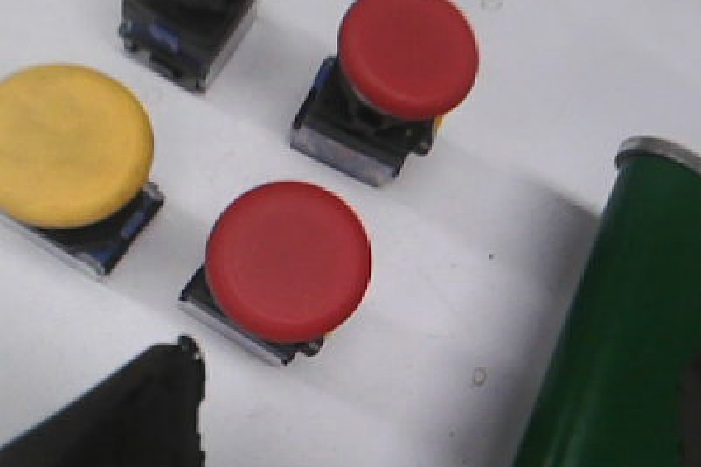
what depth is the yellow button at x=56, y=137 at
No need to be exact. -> Its depth is about 19 cm.
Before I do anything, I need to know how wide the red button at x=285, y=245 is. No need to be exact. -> I'd say 4 cm.
